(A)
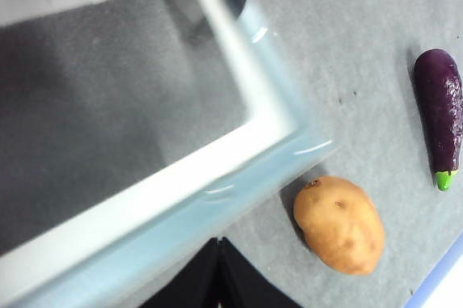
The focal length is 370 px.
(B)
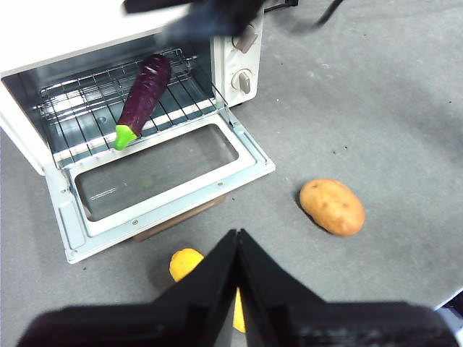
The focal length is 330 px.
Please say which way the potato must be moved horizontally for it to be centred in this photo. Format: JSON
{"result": "left"}
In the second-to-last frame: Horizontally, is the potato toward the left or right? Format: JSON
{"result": "right"}
